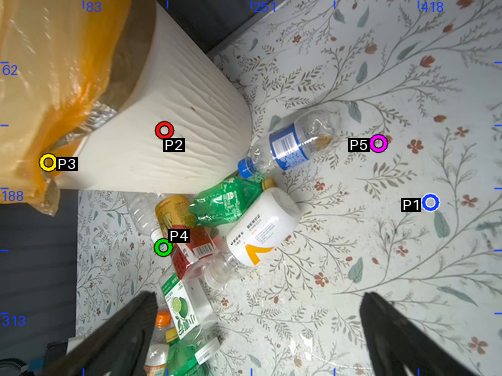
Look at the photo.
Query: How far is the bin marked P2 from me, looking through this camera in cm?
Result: 23.6 cm
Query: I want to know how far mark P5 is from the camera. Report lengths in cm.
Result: 28.0 cm
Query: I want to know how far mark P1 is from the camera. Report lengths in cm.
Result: 24.4 cm
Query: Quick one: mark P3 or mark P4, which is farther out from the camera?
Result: mark P4
